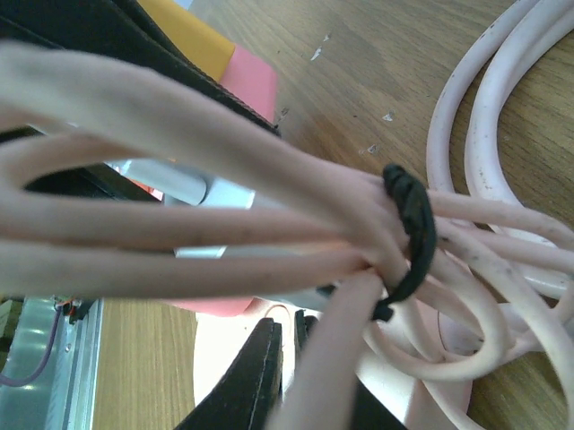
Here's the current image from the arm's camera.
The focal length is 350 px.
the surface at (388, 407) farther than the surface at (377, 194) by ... 4.1 cm
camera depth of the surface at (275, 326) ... 8.4 cm
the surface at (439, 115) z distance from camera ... 11.7 cm
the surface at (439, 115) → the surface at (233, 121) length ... 9.6 cm
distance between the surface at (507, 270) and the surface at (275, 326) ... 5.1 cm
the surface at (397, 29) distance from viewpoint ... 15.7 cm
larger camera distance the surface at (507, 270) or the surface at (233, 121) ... The surface at (507, 270)
